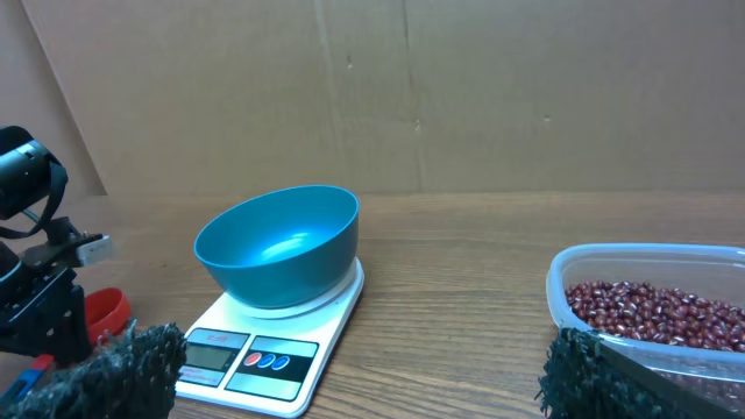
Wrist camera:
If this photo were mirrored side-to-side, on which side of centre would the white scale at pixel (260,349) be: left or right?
Right
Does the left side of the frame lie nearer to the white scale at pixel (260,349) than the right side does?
Yes
